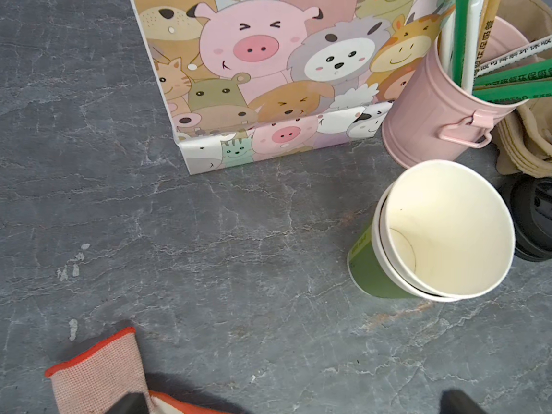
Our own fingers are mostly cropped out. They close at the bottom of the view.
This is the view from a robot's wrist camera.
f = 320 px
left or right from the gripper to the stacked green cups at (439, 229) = right
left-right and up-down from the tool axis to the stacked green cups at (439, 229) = 0.131 m right, then 0.036 m down
